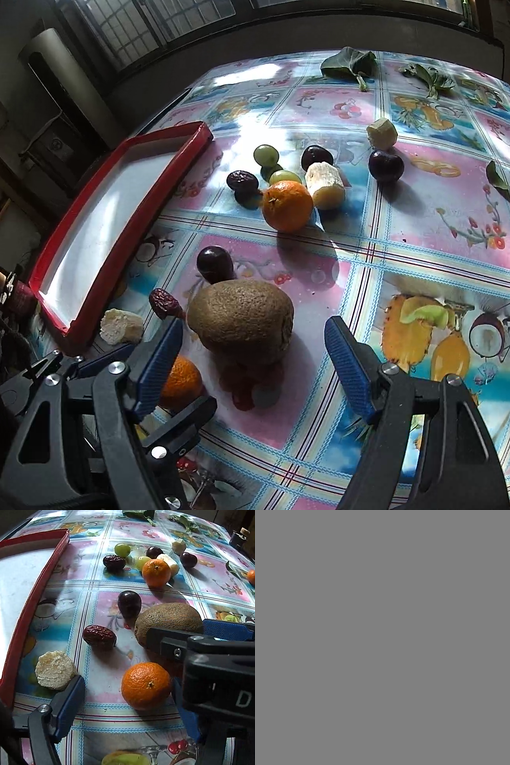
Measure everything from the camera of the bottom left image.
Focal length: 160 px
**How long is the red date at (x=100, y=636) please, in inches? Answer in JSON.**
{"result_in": 1.2}

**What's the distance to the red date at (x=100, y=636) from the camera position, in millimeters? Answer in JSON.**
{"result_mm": 125}

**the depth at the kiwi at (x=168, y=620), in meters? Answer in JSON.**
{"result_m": 0.119}

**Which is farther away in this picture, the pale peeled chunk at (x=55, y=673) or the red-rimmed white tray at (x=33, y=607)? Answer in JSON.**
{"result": "red-rimmed white tray"}

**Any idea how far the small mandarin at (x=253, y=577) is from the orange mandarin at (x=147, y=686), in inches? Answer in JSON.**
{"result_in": 13.5}

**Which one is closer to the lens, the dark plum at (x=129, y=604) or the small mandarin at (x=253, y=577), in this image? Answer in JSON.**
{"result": "dark plum"}

